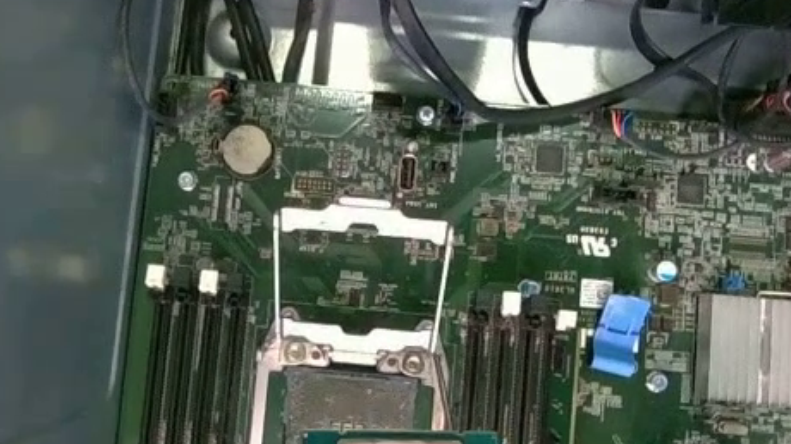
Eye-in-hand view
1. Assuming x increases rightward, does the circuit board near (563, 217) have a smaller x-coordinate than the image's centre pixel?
No
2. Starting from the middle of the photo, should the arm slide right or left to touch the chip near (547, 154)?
Right
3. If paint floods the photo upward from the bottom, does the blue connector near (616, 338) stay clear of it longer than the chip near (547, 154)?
No
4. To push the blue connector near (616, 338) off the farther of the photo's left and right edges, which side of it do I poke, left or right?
Right
